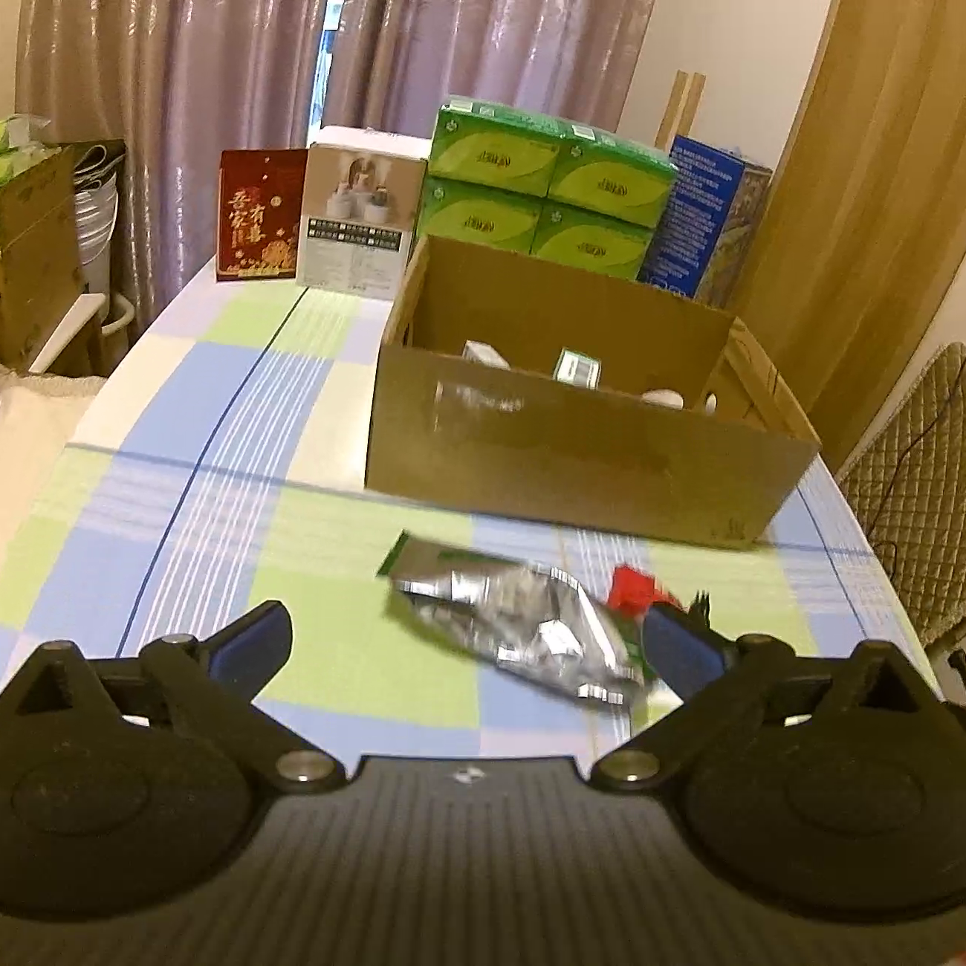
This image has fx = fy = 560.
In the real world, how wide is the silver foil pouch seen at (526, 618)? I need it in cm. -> 6.8 cm
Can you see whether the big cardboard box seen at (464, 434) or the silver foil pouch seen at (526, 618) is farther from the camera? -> the big cardboard box
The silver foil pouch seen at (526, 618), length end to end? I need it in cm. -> 15.8 cm
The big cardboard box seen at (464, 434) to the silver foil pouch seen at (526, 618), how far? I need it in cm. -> 13.1 cm
